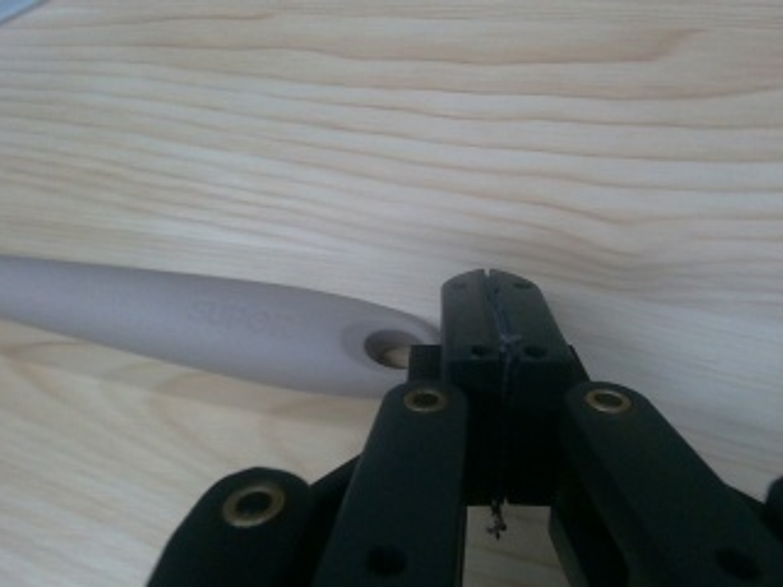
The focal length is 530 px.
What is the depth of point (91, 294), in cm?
13.4
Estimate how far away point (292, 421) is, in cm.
11.5
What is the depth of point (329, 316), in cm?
10.1
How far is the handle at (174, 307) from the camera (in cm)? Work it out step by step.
Actual span ≈ 2.2 cm
Edges: (165, 360), (180, 274)
Apparent span = √((180 − 165)² + (360 − 274)²) = 87 px
Depth = focal length × actual span / apparent span = 530 × 2.2 / 87 = 13.4 cm
